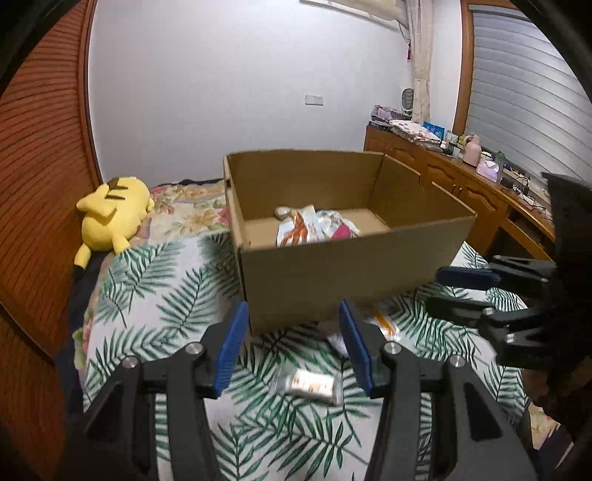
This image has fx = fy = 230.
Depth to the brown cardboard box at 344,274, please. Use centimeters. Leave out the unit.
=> 20.1
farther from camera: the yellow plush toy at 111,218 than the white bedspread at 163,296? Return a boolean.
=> True
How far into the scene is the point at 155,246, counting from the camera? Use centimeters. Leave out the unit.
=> 32.8
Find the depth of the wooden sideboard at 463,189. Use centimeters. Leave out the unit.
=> 116.5
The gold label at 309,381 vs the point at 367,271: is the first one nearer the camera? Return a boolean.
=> True
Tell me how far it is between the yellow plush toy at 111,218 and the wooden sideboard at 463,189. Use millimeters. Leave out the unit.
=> 1864
